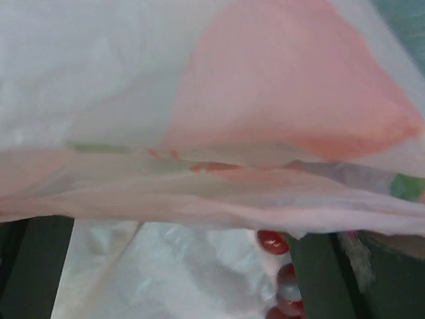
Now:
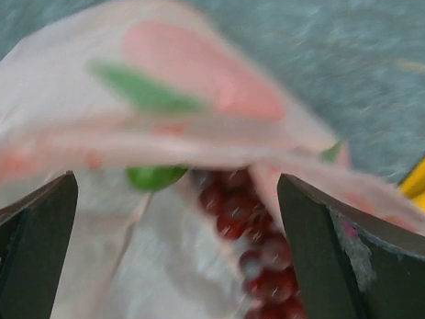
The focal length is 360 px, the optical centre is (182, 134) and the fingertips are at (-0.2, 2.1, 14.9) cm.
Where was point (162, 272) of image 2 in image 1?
[179, 260]
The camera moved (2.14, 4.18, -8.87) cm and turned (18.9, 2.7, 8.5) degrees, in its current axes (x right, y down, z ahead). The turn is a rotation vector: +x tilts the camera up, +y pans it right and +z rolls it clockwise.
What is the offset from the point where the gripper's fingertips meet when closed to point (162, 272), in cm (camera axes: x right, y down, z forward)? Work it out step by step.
In image 1: (179, 260)
Lens distortion: small
Without the rotation = (179, 260) rotated by (-18.9, -2.7, -8.5) degrees = (192, 417)
Shift in y = 417 - 272 = 145 px
Pixels from centre = 417 - 134 = 283 px
Depth = (focal length * move down - pixels from centre * move ahead) / shift = (360 * 4.18 - 283 * (-8.87)) / 145 = (1504.8 - (-2510.21)) / 145 = 4015.01 / 145 = 27.7 cm
Right of the camera = (x - centre x) * depth / focal length = (162 - 182) * 27.7 / 360 = -1.5 cm
Down from the camera = (y - centre y) * depth / focal length = (272 - 134) * 27.7 / 360 = 10.6 cm
Offset = (right, down, depth) - fingertips = (-1.5, 10.6, 27.7) - (-0.2, 2.1, 14.9) = (-1.3, 8.5, 12.8) cm
Between the fingers? no
